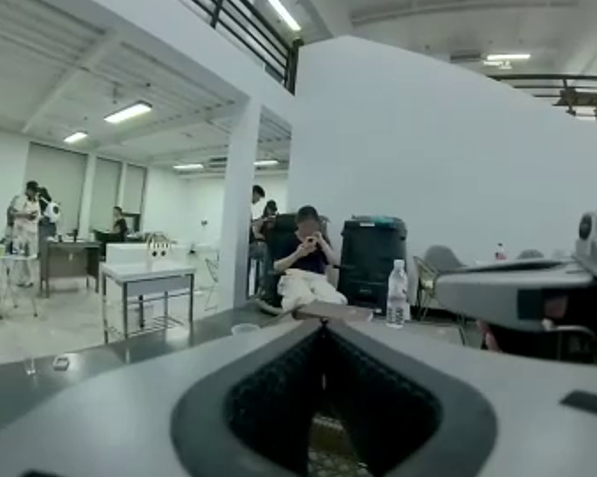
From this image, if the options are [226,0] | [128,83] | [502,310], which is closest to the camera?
[502,310]

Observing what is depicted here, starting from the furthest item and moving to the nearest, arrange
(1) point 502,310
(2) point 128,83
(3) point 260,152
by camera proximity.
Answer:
(3) point 260,152, (2) point 128,83, (1) point 502,310

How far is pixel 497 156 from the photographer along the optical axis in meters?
2.378

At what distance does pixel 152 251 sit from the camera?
464.1 centimetres

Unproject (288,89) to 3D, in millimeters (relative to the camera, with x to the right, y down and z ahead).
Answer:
(-170, -2242, 3609)

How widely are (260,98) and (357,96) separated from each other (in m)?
1.264

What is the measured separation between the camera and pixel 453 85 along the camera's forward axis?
2.515 meters

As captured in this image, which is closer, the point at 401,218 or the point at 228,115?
the point at 401,218

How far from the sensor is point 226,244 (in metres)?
2.840

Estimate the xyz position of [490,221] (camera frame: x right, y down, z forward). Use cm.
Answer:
(204.6, -11.9, 246.3)

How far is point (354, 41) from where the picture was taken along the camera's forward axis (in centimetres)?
304.0

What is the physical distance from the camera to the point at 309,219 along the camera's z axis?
211.6 cm

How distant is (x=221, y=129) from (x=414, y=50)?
235.08 inches

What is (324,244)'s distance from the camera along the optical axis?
2157 mm

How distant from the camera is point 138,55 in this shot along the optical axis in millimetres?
2177

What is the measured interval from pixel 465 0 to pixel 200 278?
8.383 metres

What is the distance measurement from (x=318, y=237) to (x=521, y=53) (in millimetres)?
7865

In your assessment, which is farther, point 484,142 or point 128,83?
point 128,83

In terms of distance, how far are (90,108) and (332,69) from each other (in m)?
3.907

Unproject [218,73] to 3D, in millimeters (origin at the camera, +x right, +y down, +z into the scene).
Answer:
(-808, -1572, 2220)

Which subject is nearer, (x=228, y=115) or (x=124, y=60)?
(x=124, y=60)

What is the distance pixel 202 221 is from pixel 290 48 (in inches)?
172.42

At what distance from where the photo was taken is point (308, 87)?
11.134 feet
